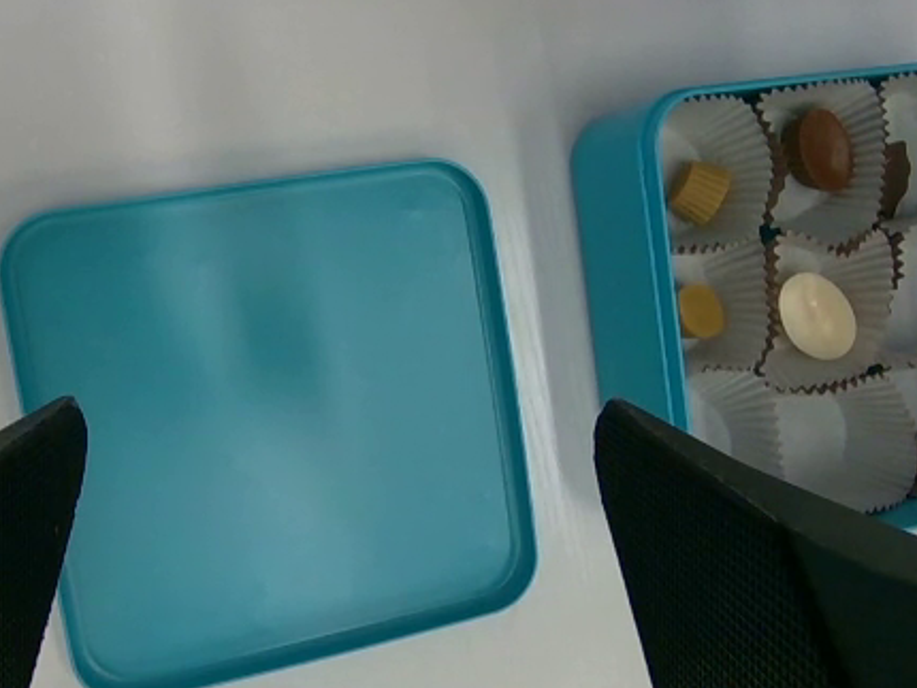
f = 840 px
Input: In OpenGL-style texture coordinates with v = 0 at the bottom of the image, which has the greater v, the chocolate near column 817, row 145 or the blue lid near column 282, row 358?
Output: The chocolate
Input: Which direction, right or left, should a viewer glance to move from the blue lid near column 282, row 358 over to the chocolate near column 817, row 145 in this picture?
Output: Right
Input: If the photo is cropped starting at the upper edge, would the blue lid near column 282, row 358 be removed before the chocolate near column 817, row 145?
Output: No
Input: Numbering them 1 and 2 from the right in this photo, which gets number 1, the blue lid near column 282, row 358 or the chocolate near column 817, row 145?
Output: The chocolate
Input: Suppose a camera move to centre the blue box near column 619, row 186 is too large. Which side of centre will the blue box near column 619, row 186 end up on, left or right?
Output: Left
